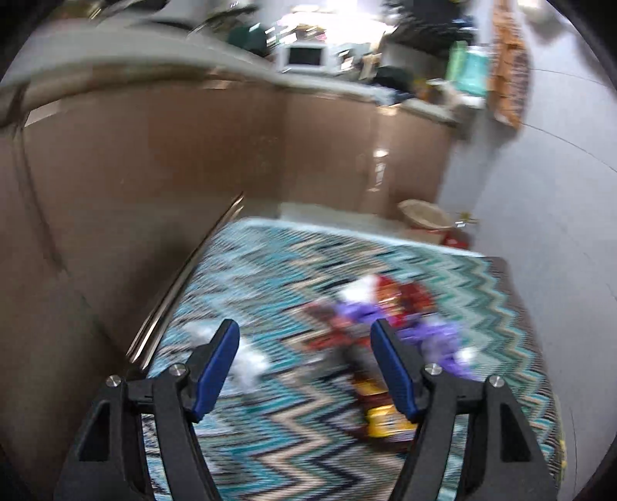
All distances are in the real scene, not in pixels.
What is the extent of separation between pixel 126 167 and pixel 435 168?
1356 millimetres

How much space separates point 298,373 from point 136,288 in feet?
0.78

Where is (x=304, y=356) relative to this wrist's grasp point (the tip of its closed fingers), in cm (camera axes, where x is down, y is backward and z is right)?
(6.9, -11.0, -0.1)

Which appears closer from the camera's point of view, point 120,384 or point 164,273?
point 120,384

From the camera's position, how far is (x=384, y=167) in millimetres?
1153

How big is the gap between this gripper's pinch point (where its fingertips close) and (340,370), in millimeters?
134

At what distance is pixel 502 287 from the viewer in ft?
1.16

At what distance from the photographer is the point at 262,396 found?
0.20 meters

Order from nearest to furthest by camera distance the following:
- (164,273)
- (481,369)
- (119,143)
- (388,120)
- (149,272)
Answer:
(119,143)
(481,369)
(149,272)
(164,273)
(388,120)

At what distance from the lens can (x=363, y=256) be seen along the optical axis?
1.249 ft

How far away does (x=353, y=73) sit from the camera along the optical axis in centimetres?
119.7

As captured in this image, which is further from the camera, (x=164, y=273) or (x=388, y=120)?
(x=388, y=120)

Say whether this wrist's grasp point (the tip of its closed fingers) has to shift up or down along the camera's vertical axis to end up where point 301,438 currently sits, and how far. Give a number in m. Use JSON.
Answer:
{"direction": "down", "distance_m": 0.127}

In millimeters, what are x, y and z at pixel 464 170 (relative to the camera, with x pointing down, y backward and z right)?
(-448, -925, 792)

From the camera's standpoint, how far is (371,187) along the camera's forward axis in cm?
123.6

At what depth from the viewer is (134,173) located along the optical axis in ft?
0.71

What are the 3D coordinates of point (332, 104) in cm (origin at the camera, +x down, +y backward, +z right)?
(-76.1, -97.7, 12.9)

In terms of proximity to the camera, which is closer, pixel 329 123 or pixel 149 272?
pixel 149 272

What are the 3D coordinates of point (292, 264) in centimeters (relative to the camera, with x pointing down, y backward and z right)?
(0.7, -34.8, -1.9)

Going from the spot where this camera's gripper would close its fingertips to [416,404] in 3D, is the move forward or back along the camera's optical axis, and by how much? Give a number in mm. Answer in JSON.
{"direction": "back", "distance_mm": 72}

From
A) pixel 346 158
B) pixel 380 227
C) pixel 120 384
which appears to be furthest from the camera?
pixel 380 227

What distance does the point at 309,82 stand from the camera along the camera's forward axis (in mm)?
911

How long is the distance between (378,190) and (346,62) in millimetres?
848

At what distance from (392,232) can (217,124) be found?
1.18 meters

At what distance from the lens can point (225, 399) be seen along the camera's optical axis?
191mm

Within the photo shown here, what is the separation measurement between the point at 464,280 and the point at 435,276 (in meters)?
0.07

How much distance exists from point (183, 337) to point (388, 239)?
0.37m
